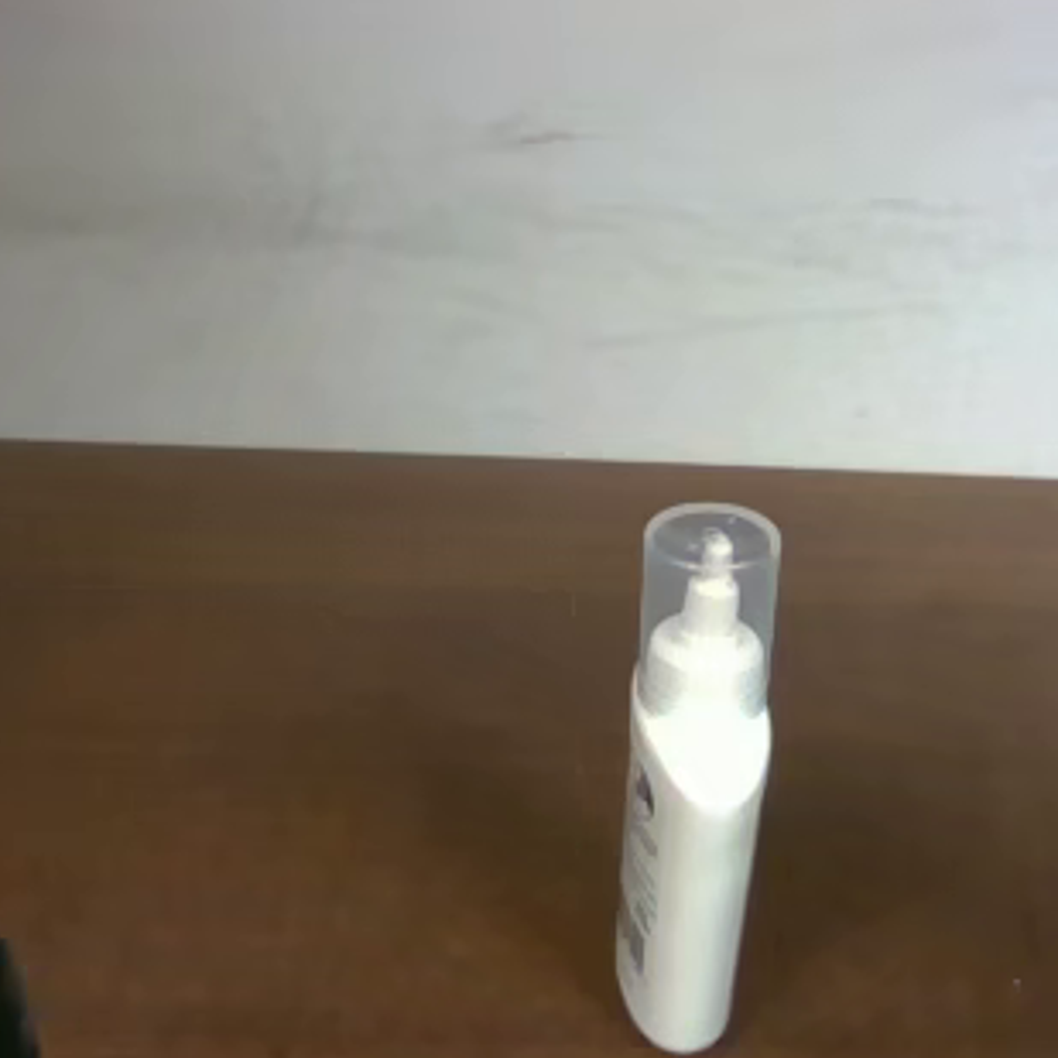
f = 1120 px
Please work out how wide the bottle is. Use centimeters. A rough figure will do. Number only.
3

Camera distance of the bottle (centimeters)? A rough figure will do. Number only.
24

